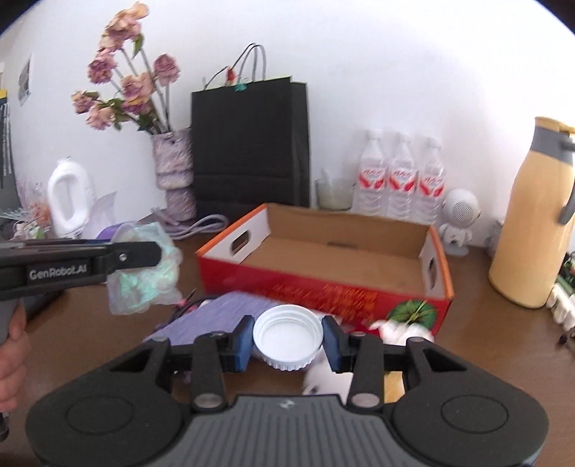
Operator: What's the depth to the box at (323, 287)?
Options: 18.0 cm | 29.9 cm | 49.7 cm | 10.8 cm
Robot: 29.9 cm
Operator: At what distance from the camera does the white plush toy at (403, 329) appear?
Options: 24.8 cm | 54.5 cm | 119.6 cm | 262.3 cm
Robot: 24.8 cm
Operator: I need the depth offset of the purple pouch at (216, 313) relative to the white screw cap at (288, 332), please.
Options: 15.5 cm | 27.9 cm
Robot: 15.5 cm
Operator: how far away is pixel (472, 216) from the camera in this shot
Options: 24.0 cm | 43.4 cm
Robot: 43.4 cm
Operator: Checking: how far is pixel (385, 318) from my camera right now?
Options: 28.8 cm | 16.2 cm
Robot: 28.8 cm
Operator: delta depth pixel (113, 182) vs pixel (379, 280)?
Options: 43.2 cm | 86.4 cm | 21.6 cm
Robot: 43.2 cm
